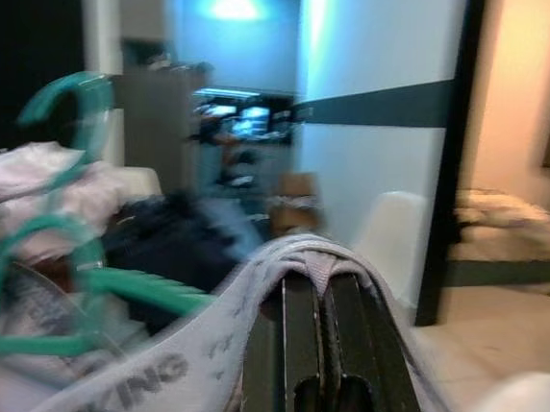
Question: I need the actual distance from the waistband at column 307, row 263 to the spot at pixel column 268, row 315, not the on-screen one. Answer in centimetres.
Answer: ~1.6 cm

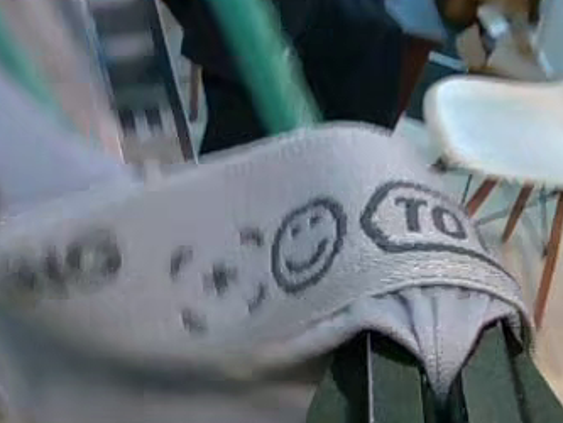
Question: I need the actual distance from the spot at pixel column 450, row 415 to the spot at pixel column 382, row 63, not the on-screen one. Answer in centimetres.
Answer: ~81.1 cm

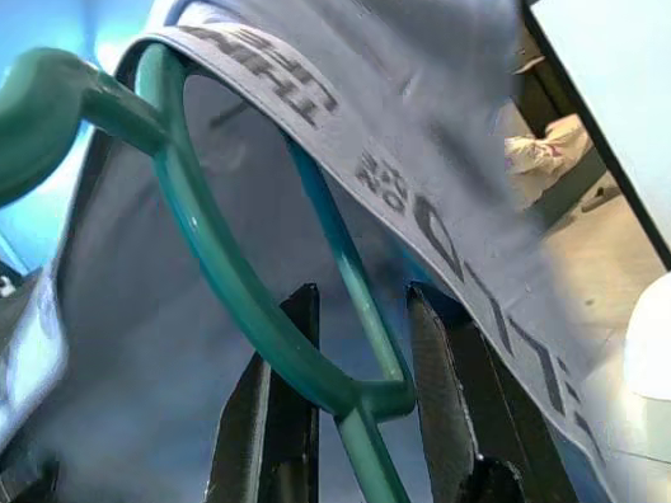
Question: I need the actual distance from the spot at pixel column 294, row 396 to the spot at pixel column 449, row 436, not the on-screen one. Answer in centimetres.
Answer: ~2.3 cm

